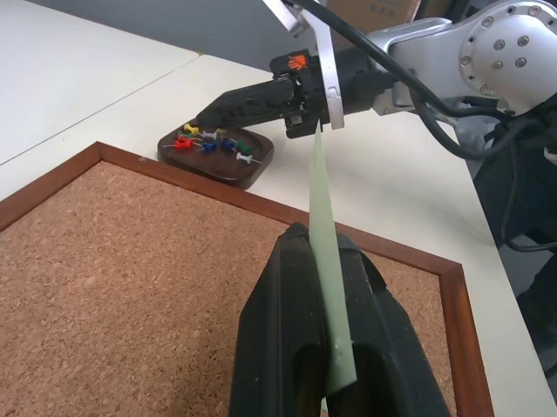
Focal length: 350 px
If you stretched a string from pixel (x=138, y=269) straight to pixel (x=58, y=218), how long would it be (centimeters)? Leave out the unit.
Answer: 7.0
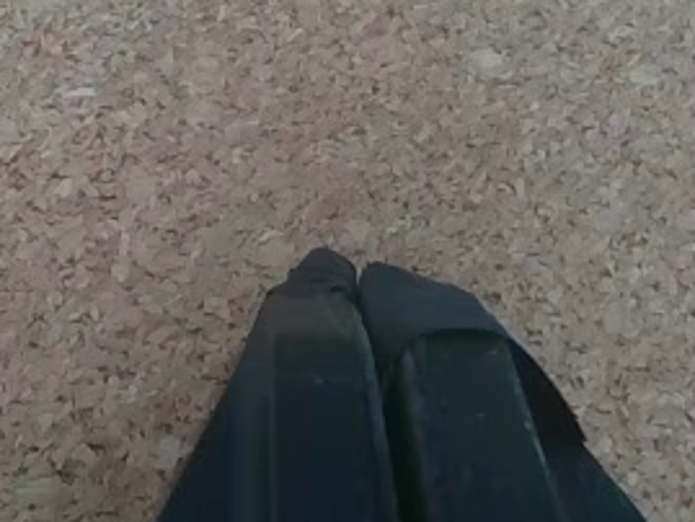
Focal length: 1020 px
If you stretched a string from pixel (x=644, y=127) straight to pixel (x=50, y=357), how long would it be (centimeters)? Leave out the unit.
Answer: 7.3
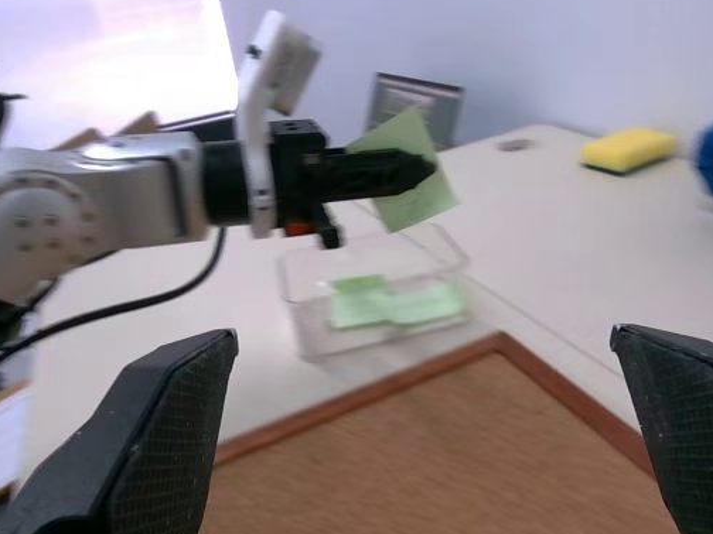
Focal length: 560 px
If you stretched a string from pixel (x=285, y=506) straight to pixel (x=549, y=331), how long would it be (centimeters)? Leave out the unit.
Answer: 25.5
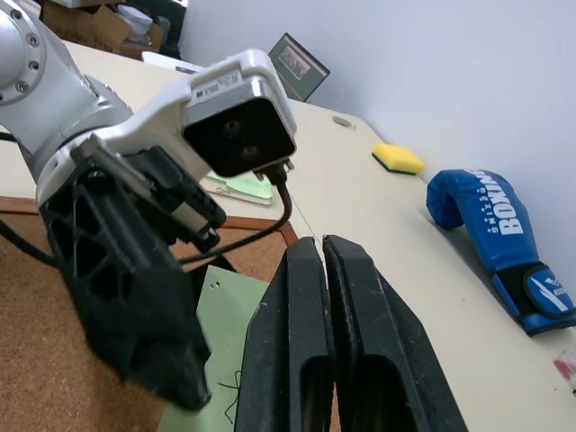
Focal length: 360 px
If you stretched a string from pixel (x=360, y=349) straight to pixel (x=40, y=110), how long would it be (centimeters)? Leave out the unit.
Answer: 19.5
